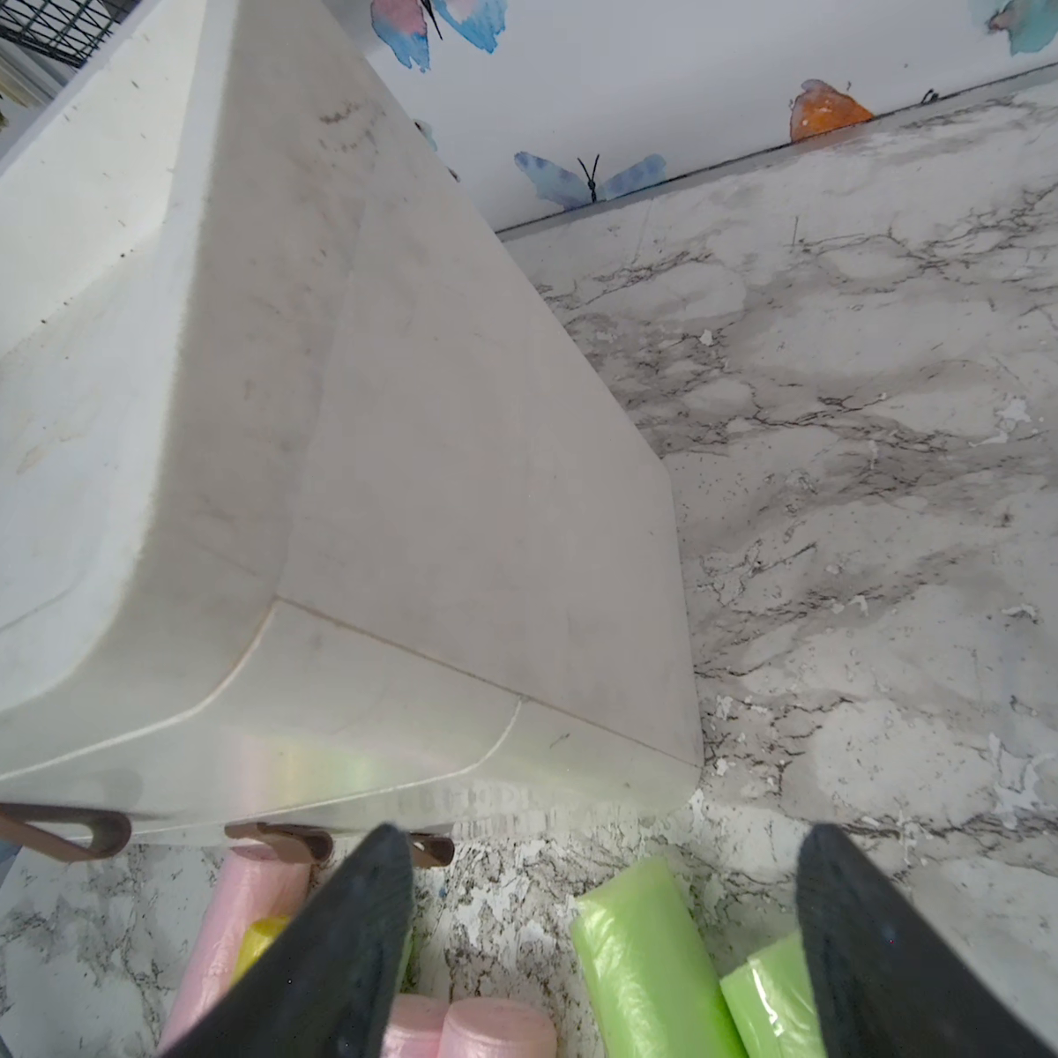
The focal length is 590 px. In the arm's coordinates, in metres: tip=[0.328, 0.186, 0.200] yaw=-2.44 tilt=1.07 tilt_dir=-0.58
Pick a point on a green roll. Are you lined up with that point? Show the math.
Green roll: pixel (655, 994)
Spot straight below the gripper: (811, 891)
Gap right in the picture ≈ -0.054 m
Gap up in the picture ≈ -0.032 m
Picture right, in the arm's axes = (cos(yaw), sin(yaw)) = (cos(-2.44), sin(-2.44)) = (-0.764, -0.645)
Picture up, in the arm's axes = (-sin(yaw), cos(yaw)) = (0.645, -0.764)
Move = gap right × picture right + gap up × picture up = -0.054 × (-0.764, -0.645) + (-0.032) × (0.645, -0.764) = (0.021, 0.059) m
New position = tip + move = (0.328, 0.186) + (0.021, 0.059) = (0.349, 0.245) m
Distance to move = √(0.021² + 0.059²) = 0.063 m
Lined up (within 0.02 m)? 0.063 ≥ 0.02, so no
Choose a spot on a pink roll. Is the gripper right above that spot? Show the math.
Pink roll: pixel (261, 887)
Spot straight below the gripper: (811, 891)
Gap right in the picture ≈ -0.304 m
Gap up in the picture ≈ 0.000 m
Picture right, in the arm's axes = (cos(yaw), sin(yaw)) = (cos(-2.44), sin(-2.44)) = (-0.764, -0.645)
Picture up, in the arm's axes = (-sin(yaw), cos(yaw)) = (0.645, -0.764)
Move = gap right × picture right + gap up × picture up = -0.304 × (-0.764, -0.645) + 0.000 × (0.645, -0.764) = (0.232, 0.196) m
New position = tip + move = (0.328, 0.186) + (0.232, 0.196) = (0.560, 0.382) m
Distance to move = √(0.232² + 0.196²) = 0.304 m
Lined up (within 0.02 m)? 0.304 ≥ 0.02, so no
